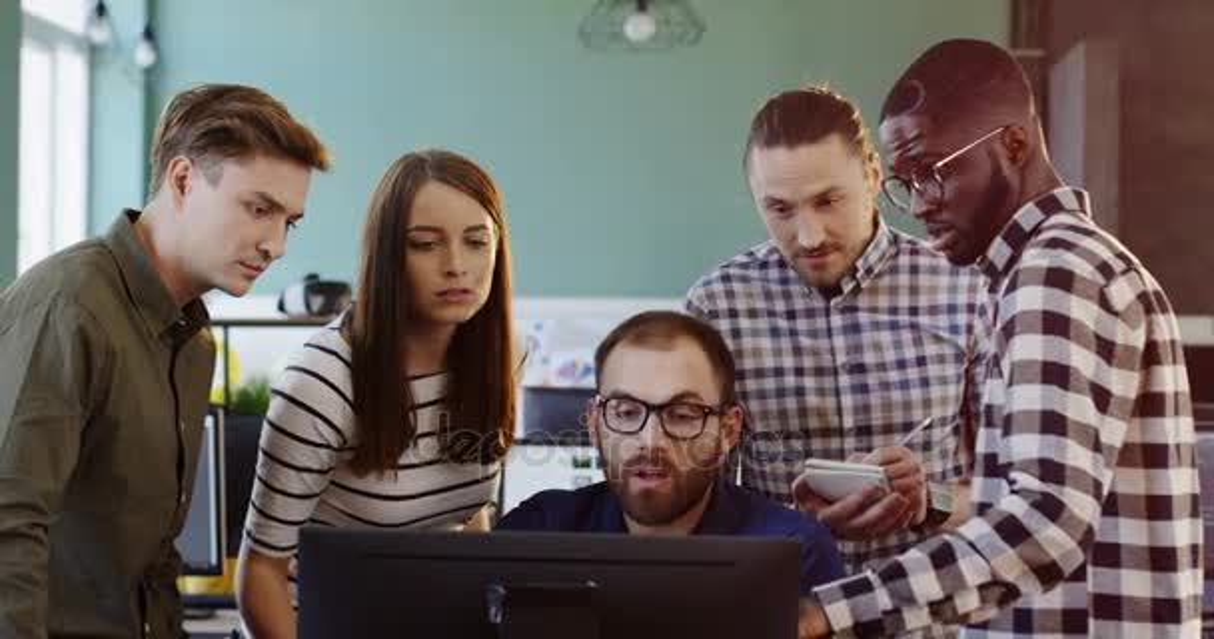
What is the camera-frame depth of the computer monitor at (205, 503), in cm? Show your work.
Edges: (211, 408), (211, 574)
Actual size parallel to the image plane ≈ 32.3 cm
Size in the image = 574 - 408 = 166 px
Focal length ≈ 1480 px
Distance = focal length * actual size / size in the image = 1480 * 32.3 / 166 = 288.0 cm
